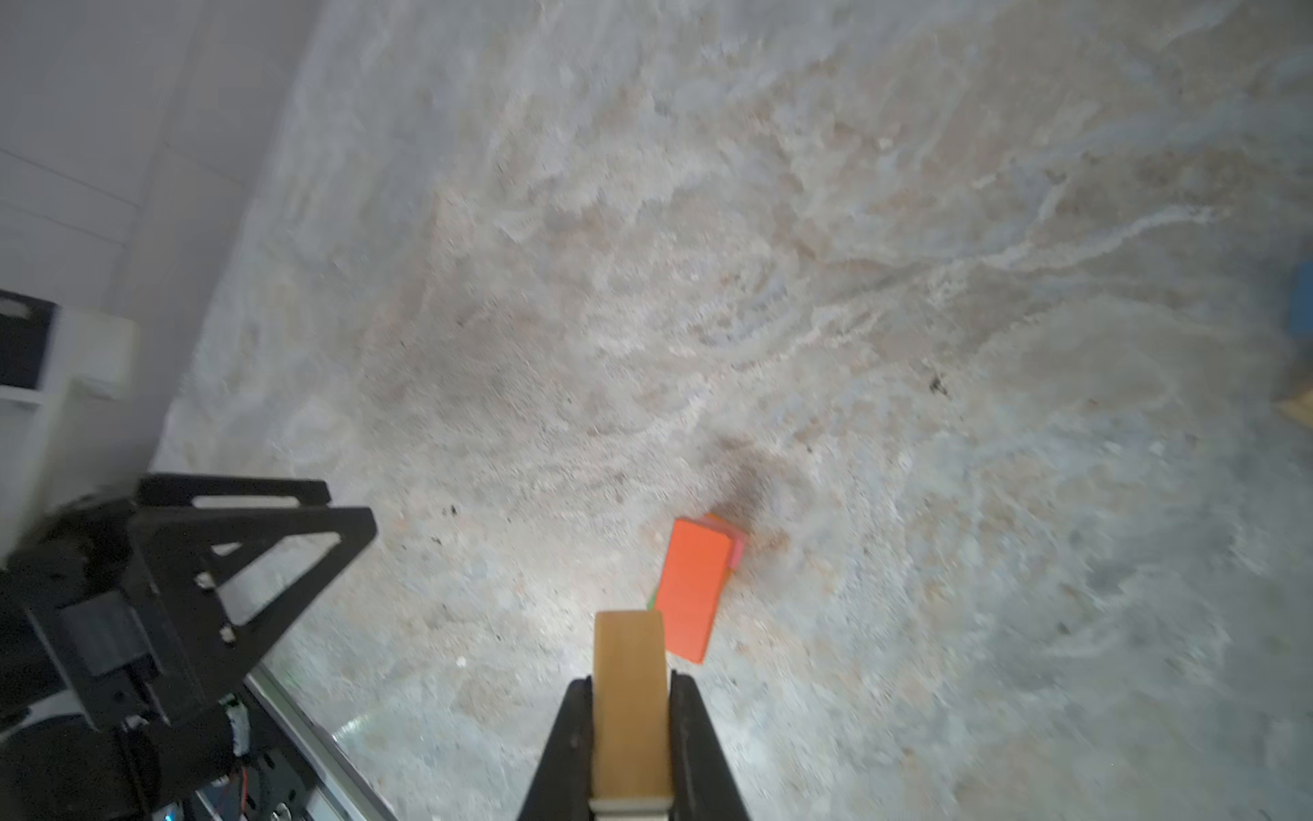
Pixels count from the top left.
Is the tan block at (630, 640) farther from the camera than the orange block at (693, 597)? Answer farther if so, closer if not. closer
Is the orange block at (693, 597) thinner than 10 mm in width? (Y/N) N
